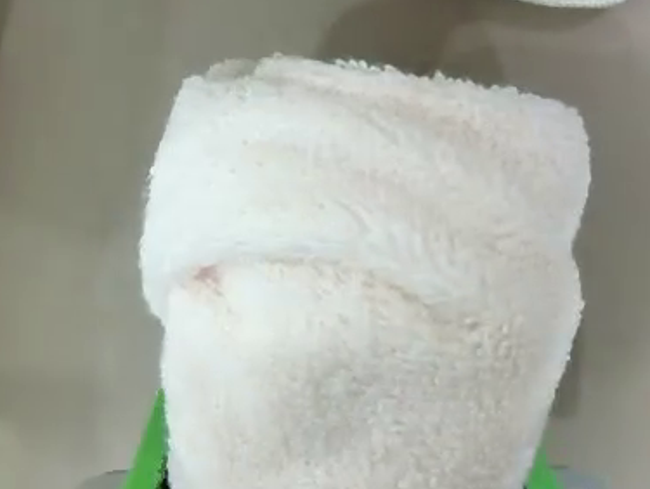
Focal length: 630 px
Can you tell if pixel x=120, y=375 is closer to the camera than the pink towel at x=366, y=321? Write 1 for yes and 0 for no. 0
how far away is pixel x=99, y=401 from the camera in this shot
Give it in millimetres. 181
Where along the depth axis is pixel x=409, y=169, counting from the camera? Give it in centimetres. 8.2
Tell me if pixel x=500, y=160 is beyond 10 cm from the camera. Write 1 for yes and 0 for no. 0
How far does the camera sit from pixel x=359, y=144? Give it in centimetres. 8.3
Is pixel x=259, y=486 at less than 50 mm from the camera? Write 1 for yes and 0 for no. 0
